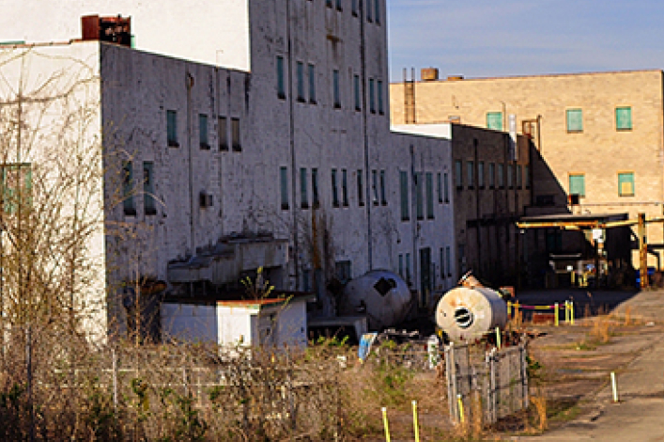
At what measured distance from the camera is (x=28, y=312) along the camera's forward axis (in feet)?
97.1

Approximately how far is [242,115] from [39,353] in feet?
70.1

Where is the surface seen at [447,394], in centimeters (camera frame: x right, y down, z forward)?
(231, 348, 2750)

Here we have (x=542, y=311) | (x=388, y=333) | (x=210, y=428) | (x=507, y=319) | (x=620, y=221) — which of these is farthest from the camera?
(x=620, y=221)

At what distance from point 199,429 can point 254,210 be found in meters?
20.4

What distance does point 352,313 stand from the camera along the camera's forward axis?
44839 millimetres

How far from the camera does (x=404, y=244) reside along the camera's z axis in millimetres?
54983

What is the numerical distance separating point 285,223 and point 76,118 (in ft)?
40.7

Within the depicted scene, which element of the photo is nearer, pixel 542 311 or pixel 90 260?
pixel 90 260

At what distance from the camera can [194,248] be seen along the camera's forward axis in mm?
35059

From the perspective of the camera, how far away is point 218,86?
37.2 metres

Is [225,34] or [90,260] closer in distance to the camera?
[90,260]

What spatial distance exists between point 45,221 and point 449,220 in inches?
1374

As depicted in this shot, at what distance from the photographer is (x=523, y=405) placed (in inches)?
1178

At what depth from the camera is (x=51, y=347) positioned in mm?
18944

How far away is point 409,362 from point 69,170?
955 centimetres

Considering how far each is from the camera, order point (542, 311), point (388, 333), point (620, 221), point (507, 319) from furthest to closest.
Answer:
point (620, 221) → point (542, 311) → point (507, 319) → point (388, 333)

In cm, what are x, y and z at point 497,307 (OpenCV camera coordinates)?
(523, 271, 4323)

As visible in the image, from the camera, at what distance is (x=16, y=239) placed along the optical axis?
1183 inches

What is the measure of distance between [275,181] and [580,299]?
1209 inches

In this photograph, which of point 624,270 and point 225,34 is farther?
point 624,270

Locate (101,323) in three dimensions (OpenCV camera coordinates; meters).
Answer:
(-5.20, 2.33, 30.40)

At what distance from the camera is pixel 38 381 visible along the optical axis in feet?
57.4
